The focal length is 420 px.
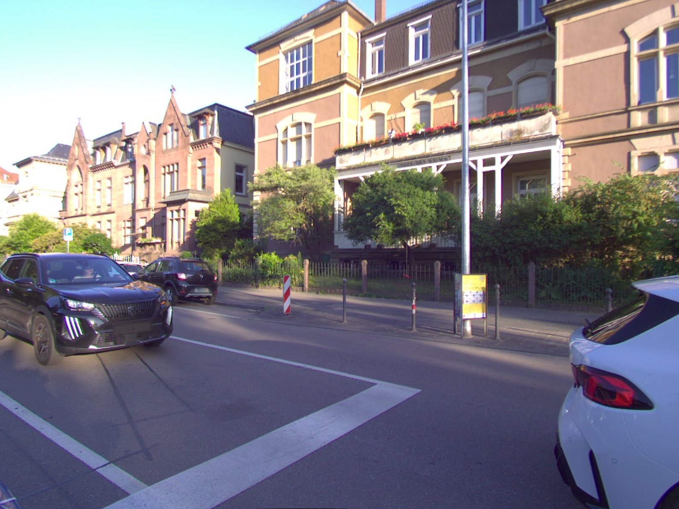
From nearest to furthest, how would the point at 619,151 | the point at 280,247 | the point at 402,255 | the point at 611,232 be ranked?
the point at 611,232, the point at 619,151, the point at 402,255, the point at 280,247

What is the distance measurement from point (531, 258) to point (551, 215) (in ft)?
7.70

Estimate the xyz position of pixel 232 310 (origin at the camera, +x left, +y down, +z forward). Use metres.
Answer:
(3.40, 1.73, 13.28)

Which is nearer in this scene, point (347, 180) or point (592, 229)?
point (592, 229)

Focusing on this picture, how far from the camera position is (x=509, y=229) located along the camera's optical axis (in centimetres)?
1413

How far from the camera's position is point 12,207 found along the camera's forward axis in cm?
5813

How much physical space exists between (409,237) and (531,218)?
432 centimetres

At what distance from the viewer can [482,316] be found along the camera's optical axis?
8.70 meters

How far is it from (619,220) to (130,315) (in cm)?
1281

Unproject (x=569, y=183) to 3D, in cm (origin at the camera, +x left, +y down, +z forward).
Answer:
(-849, -254, 1637)

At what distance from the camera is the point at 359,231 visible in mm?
17053

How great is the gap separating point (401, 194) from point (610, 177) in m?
6.27

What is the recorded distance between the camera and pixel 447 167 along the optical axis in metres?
19.7

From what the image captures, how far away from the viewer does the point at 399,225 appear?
49.6 feet

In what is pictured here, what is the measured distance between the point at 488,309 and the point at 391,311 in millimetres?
3953

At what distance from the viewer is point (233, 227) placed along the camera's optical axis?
27994 millimetres

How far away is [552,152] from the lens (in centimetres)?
1699

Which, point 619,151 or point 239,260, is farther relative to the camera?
point 239,260

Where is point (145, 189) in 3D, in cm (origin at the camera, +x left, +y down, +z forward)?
(1744, -570, 3682)

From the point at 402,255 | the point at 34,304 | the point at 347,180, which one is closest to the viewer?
the point at 34,304

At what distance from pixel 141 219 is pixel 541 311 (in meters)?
33.4

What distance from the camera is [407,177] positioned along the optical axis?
1699 cm

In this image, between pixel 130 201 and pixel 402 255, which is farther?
pixel 130 201
